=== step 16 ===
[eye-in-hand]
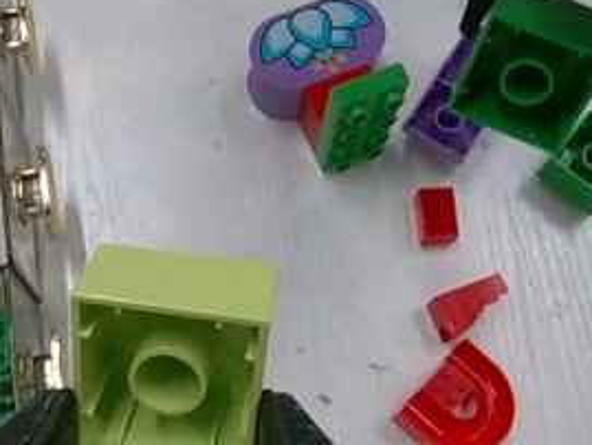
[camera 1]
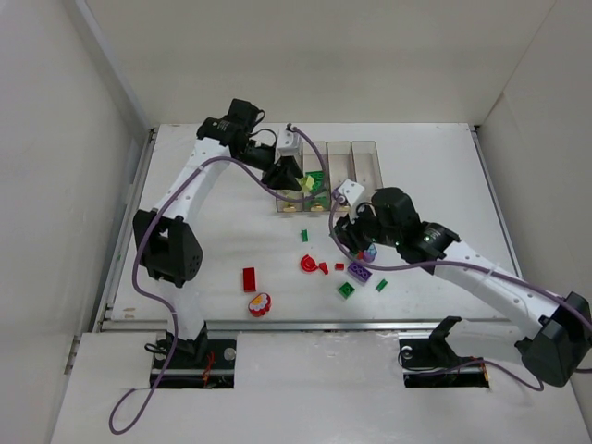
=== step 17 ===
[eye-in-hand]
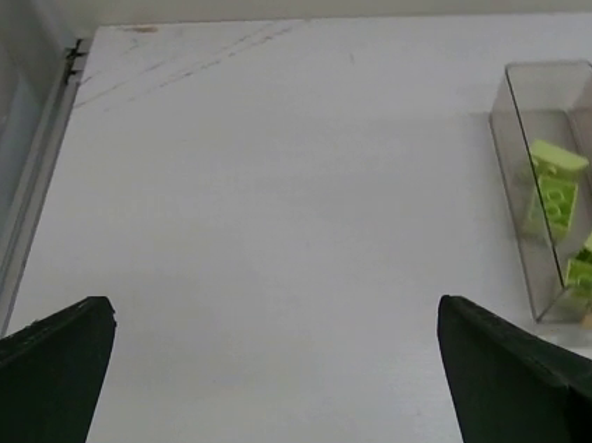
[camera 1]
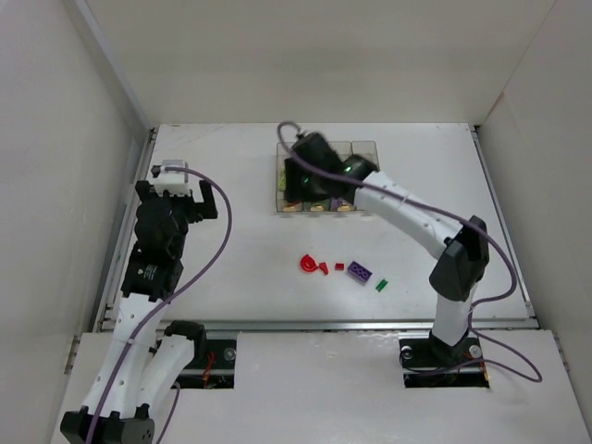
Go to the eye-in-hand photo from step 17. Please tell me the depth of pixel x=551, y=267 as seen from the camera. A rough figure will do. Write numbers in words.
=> Three hundred ninety-five millimetres.
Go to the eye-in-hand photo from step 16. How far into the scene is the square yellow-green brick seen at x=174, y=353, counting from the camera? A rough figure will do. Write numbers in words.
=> One hundred thirty-three millimetres.
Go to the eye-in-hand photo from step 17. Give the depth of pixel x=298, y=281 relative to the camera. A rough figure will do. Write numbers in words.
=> Four hundred fifty-three millimetres.
